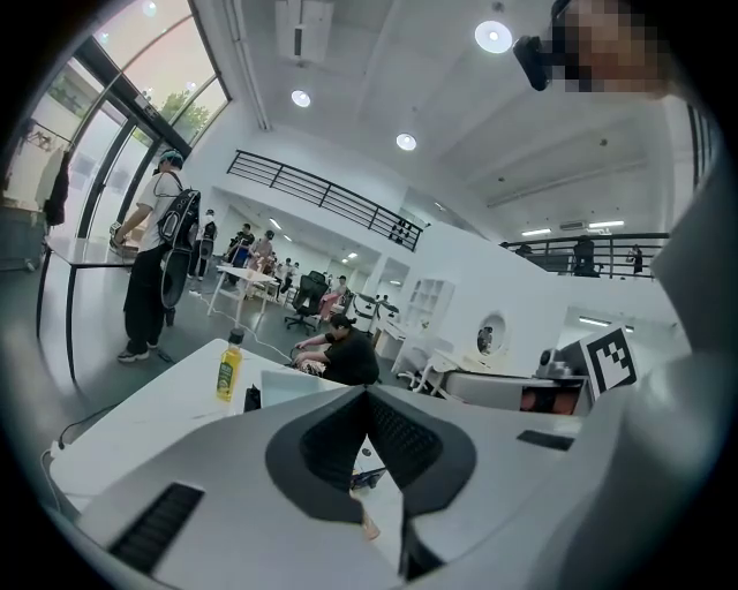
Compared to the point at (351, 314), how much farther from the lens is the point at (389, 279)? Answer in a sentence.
In this image, the point at (389, 279) is behind the point at (351, 314) by roughly 4.0 feet.
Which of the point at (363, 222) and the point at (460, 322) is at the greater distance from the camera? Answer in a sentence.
Of the point at (363, 222) and the point at (460, 322), the one sitting further away is the point at (363, 222).
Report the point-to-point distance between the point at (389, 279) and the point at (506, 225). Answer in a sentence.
The point at (389, 279) and the point at (506, 225) sit about 15.2 feet from each other.
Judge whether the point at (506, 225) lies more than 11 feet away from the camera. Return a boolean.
True
